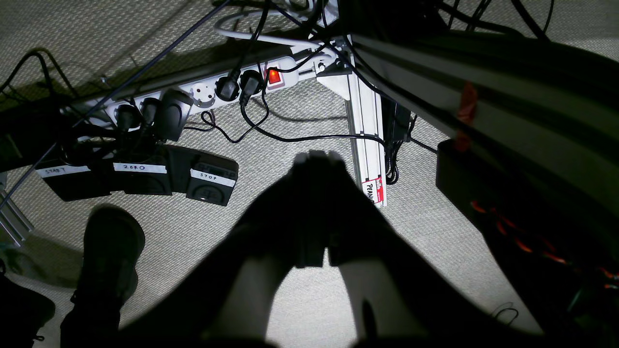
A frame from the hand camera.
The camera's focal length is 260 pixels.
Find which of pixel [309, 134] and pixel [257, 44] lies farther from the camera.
That's pixel [309, 134].

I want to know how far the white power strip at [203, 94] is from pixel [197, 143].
They're about 0.151 meters apart.

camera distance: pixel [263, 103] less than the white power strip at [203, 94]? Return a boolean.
false

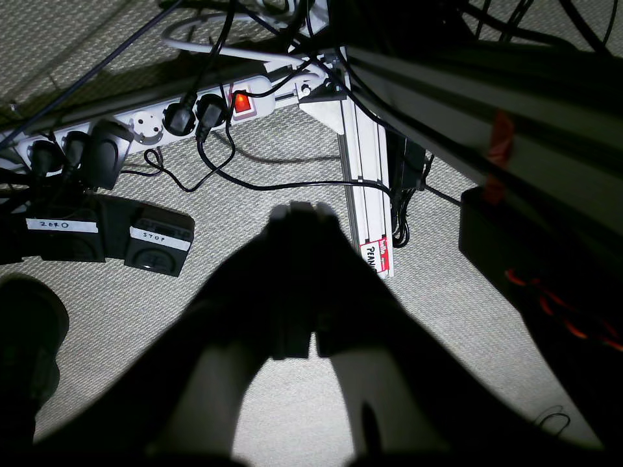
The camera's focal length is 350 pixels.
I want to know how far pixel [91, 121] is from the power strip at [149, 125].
They're about 0.074 meters apart.

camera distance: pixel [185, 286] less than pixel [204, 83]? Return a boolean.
false

